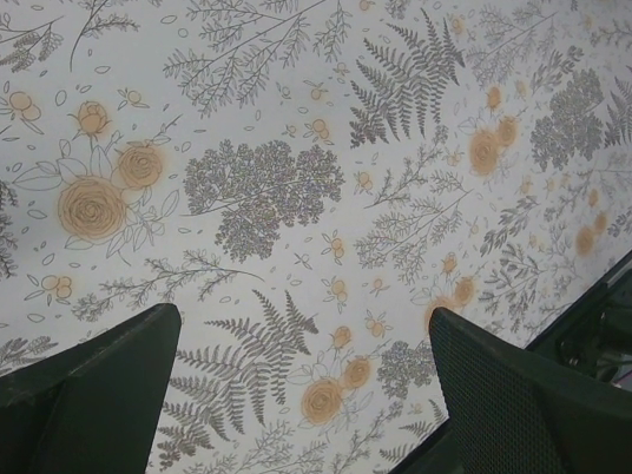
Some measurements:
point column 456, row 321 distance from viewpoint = 0.125 m
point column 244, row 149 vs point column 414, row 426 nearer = point column 244, row 149
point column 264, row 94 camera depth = 0.343 m
